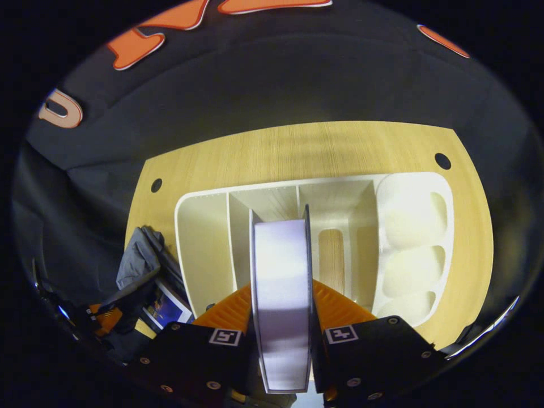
Find the distance between the pale wooden tabletop at x=310, y=147 and the camera. Measure in mm. Format: JSON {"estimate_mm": 410}
closer to camera: the schoolbag at x=140, y=260 or the point at x=267, y=226? Format: JSON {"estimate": "point at x=267, y=226"}
What's the distance to the cream bookshelf at x=202, y=238 from the camera position, in mm? Format: JSON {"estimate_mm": 274}
